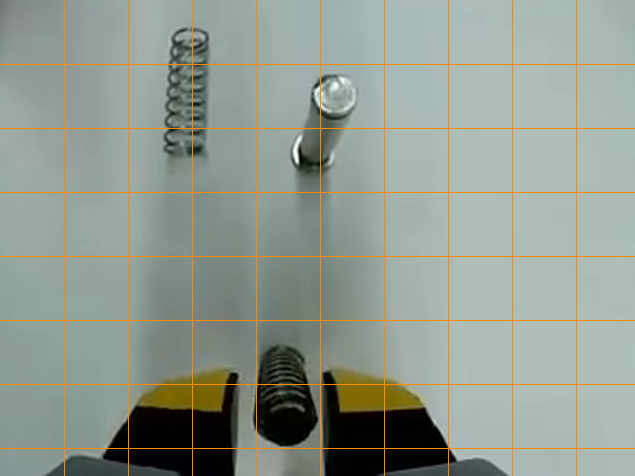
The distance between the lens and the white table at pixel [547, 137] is 165 millimeters.
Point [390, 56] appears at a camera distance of 157 millimeters.
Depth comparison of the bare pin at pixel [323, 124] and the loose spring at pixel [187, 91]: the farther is the loose spring.
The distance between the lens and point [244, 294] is 143 millimeters.
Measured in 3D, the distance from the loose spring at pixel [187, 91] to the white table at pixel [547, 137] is 169 millimeters.
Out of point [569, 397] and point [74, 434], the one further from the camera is point [569, 397].
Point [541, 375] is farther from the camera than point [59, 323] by 23 millimeters.
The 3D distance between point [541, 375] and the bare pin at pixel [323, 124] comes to 152 millimeters.
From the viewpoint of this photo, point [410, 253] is 151 millimeters away.
